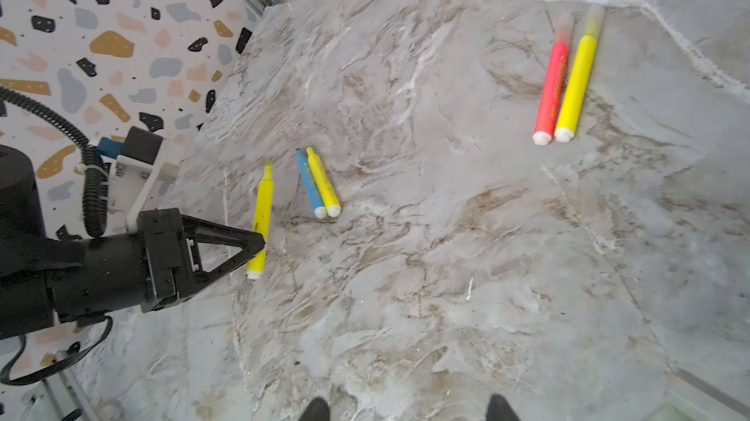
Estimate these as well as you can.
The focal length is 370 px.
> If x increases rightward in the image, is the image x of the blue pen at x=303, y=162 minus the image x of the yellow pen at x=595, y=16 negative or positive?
negative
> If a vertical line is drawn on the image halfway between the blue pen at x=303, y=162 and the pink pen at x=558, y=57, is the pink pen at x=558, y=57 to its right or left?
right
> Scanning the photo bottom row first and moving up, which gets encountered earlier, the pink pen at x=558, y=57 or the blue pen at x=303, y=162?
the blue pen
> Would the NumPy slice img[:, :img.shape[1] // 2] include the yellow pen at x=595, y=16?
no
